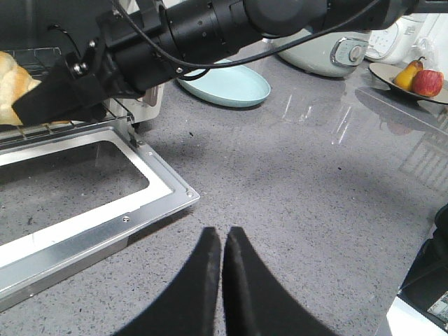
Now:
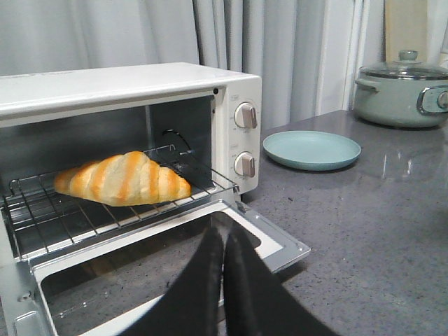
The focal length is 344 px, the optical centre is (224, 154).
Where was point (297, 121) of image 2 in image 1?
hidden
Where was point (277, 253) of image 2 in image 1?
[164, 198]
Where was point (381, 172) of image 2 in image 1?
[282, 115]
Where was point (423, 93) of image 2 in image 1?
[339, 42]
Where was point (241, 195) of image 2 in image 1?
[137, 124]
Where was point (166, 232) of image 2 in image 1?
[35, 159]
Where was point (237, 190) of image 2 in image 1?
[132, 120]
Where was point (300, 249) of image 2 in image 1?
[189, 196]
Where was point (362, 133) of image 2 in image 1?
[275, 71]
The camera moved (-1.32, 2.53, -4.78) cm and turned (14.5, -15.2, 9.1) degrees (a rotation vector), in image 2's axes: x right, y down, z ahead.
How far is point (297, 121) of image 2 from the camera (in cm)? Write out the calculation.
In image 1: hidden, so can't triangulate
Depth by eye ≈ 99.1 cm
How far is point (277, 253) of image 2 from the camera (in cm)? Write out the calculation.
In image 1: (164, 198)
Lens distortion: small
Without the rotation = (164, 198) rotated by (-14.5, 15.2, -9.1) degrees = (271, 293)
Shift in y = 293 - 253 = 40 px
Pixels from centre = 293 - 154 = 139 px
Depth = (focal length * move down - pixels from centre * move ahead) / shift = (344 * 2.53 - 139 * (-4.78)) / 40 = (870.32 - (-664.42)) / 40 = 1534.74 / 40 = 38.4 cm
